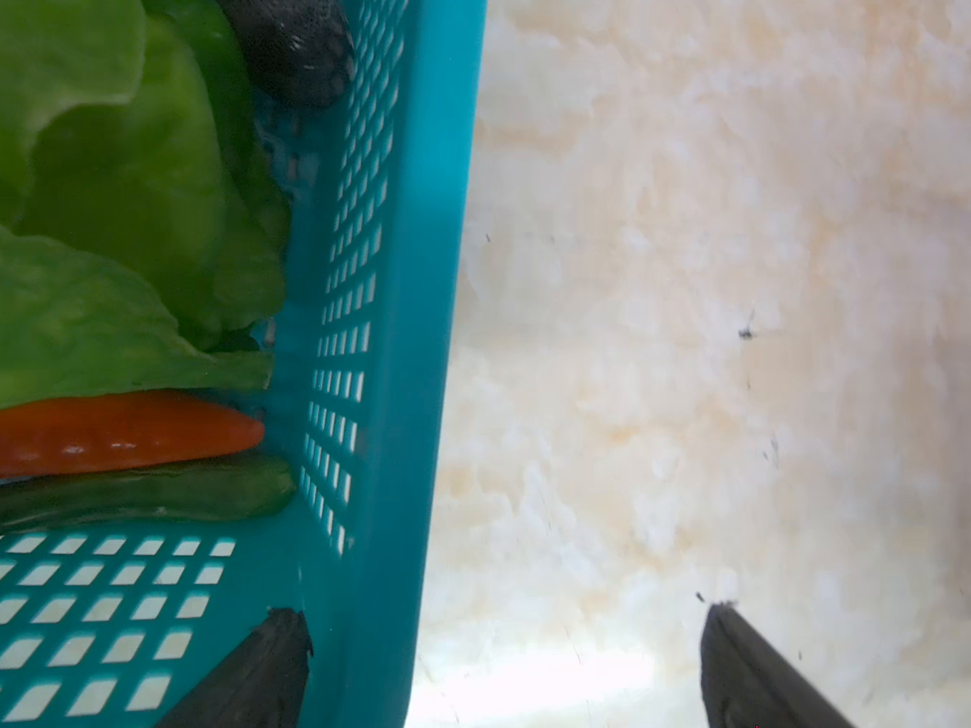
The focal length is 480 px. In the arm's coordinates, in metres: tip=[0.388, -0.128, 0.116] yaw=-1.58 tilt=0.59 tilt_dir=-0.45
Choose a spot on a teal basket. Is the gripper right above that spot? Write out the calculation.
Teal basket: at (1, 657)
Going straight down, the gripper lands at: (423, 514)
Error right in the picture ~ -0.107 m
Error up in the picture ~ -0.013 m
Picture right, in the arm's axes = (cos(yaw), sin(yaw)) = (cos(-1.58), sin(-1.58)) = (-0.009, -1.000)
Picture up, in the arm's axes = (-sin(yaw), cos(yaw)) = (1.000, -0.009)
Move = error right * picture right + error up * picture up = -0.107 * (-0.009, -1.000) + (-0.013) * (1.000, -0.009) = (-0.012, 0.107) m
Goal = tip + move = (0.388, -0.128) + (-0.012, 0.107) = (0.376, -0.021) m
Length of the move = sqrt((-0.012)**2 + 0.107**2) = 0.108 m
Lined up (within 0.02 m)? 0.108 >= 0.02, so no
